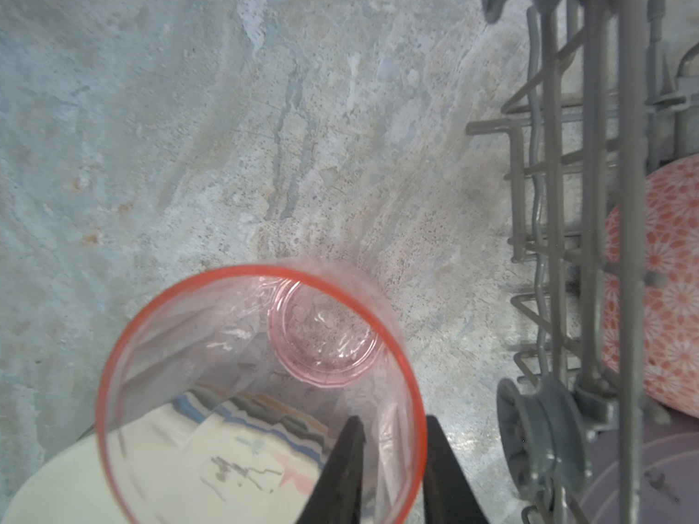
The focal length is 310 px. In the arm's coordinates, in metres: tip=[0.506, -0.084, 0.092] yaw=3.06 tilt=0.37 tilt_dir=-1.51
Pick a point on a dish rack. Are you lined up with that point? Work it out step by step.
Dish rack: at (553, 479)
Where the gripper would land: (396, 340)
Error right in the picture ≈ 0.047 m
Error up in the picture ≈ -0.005 m
Picture right, in the arm's axes = (cos(yaw), sin(yaw)) = (cos(3.06), sin(3.06)) = (-0.997, 0.082)
Picture up, in the arm's axes = (-sin(yaw), cos(yaw)) = (-0.082, -0.997)
Move = error right × picture right + error up × picture up = 0.047 × (-0.997, 0.082) + (-0.005) × (-0.082, -0.997) = (-0.046, 0.009) m
Goal = tip + move = (0.506, -0.084) + (-0.046, 0.009) = (0.460, -0.075) m
Length of the move = √((-0.046)² + 0.009²) = 0.047 m
Lined up (within 0.02 m)? 0.047 ≥ 0.02, so no
